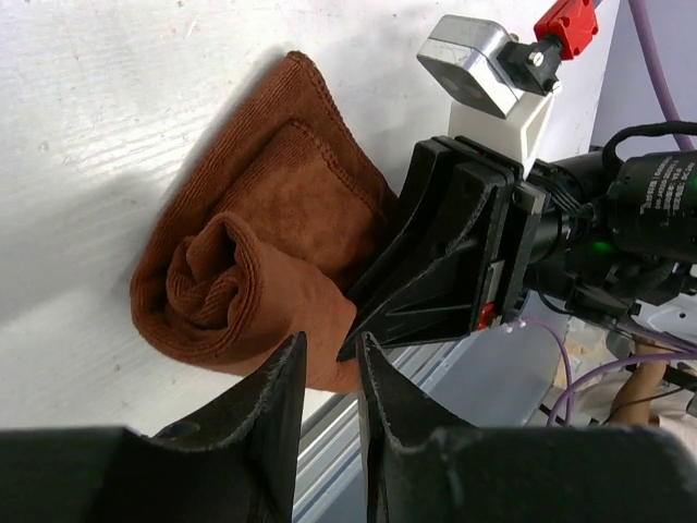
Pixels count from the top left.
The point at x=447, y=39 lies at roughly 0.19 m from the camera.
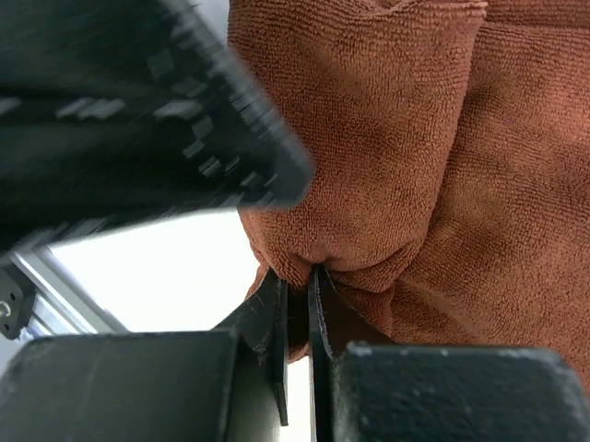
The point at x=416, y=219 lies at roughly 0.11 m from the camera.
